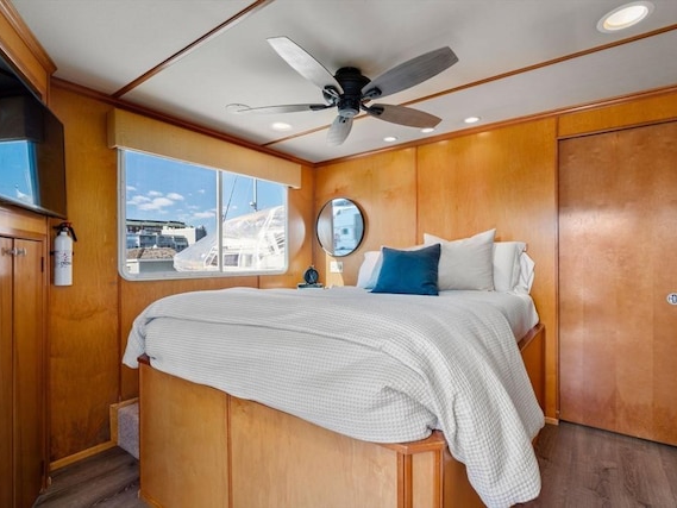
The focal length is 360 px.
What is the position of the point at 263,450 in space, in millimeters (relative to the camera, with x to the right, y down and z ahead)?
(-287, 758, 1392)

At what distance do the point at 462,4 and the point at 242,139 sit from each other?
2340 mm

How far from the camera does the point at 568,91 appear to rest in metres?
2.35

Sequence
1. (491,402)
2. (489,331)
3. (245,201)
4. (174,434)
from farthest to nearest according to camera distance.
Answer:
1. (245,201)
2. (174,434)
3. (489,331)
4. (491,402)

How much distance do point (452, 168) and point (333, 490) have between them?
274 centimetres

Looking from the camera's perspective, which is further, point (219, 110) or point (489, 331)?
point (219, 110)

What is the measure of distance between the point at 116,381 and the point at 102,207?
1.20 m

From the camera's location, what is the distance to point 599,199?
2.52 meters

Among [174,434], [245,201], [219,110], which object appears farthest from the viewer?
[245,201]

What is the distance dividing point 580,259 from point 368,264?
168 centimetres

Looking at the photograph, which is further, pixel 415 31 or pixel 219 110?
pixel 219 110

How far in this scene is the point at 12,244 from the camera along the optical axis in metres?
1.73

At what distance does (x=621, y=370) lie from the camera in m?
2.43

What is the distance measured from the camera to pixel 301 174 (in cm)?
411

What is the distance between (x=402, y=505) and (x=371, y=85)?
180 centimetres

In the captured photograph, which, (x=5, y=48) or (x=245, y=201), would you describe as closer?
(x=5, y=48)

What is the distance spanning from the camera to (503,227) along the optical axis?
9.50ft

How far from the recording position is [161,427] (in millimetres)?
1801

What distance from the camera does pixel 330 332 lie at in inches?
48.6

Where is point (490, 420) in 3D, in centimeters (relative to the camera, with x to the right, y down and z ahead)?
(45, 49, 102)

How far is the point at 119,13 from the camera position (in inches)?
66.3

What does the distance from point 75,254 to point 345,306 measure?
78.1 inches

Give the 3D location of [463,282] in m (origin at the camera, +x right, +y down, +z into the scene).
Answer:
(0.92, 0.21, 2.58)
